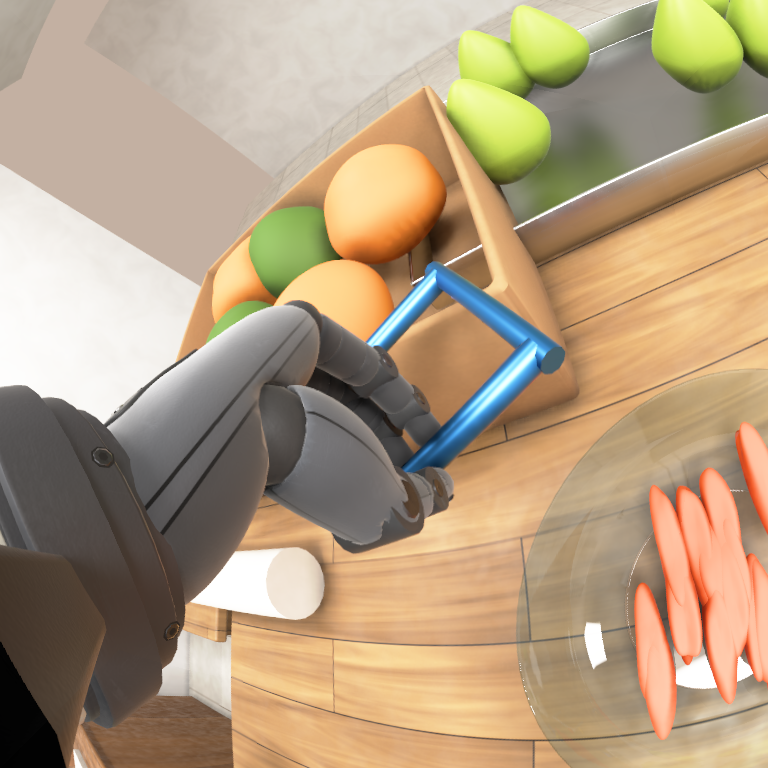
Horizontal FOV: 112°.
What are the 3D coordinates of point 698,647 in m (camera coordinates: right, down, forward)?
(0.255, 0.213, 0.193)

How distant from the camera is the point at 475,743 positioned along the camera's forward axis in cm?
30.4

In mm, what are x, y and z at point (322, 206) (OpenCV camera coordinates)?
(-132, -382, 781)

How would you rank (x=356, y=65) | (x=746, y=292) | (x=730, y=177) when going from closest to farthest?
(x=746, y=292), (x=730, y=177), (x=356, y=65)

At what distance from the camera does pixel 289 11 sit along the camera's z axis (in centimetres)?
326.0

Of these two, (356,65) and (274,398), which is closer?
(274,398)

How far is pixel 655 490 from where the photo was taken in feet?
0.940

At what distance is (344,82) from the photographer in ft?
13.898

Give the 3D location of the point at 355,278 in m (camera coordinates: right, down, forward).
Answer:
(-0.034, -0.127, 0.460)

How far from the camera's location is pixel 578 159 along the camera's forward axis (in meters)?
0.546

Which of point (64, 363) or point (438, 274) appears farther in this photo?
point (64, 363)

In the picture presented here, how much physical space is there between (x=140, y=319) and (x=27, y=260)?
1.126m

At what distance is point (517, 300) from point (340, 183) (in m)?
0.378

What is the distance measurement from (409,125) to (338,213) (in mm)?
272

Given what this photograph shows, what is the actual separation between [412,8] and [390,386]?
18.572ft

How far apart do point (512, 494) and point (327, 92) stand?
18.991 ft

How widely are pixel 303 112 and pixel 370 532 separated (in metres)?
6.060

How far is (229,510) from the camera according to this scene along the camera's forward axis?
6.5 centimetres

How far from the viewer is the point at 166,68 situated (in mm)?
3633

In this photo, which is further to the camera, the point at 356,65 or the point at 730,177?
the point at 356,65

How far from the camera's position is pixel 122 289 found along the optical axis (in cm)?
270.8

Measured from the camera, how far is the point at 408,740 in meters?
0.349

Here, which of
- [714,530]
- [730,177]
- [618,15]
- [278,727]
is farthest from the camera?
[618,15]
